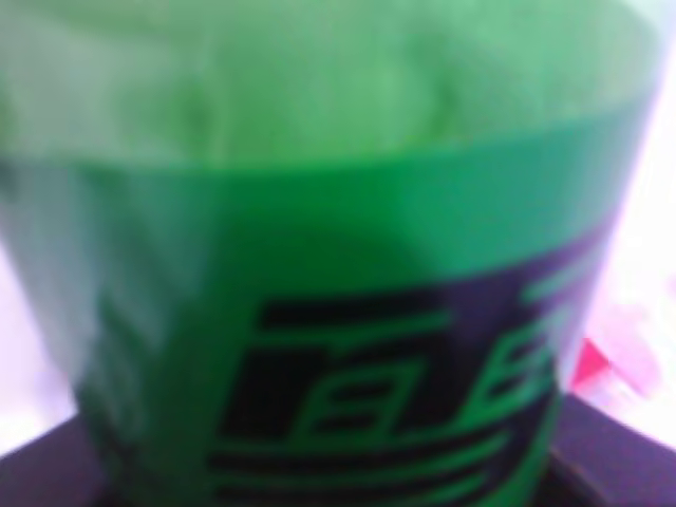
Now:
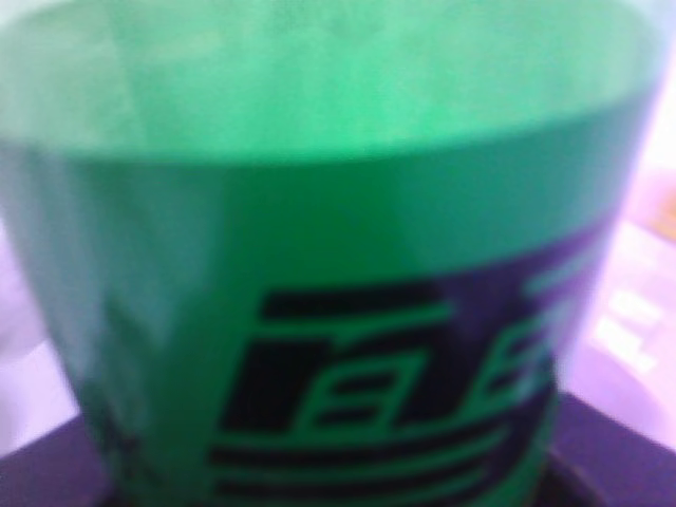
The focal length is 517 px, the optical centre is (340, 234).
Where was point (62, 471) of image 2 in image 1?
on the gripper
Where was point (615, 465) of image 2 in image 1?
on the gripper
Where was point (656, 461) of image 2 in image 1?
on the gripper
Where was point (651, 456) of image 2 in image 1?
on the gripper
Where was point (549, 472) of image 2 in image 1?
on the gripper
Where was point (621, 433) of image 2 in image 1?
on the gripper
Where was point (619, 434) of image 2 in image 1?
on the gripper
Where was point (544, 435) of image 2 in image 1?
on the gripper
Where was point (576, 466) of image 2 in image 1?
on the gripper
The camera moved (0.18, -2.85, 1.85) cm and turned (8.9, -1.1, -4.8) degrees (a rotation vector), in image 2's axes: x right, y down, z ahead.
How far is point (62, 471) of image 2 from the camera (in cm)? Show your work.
Match in image 1: it moves with the camera, so can't triangulate
Depth by eye ≈ 6.2 cm
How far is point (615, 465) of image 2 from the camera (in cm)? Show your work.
Match in image 1: it moves with the camera, so can't triangulate
Depth by eye ≈ 6.1 cm
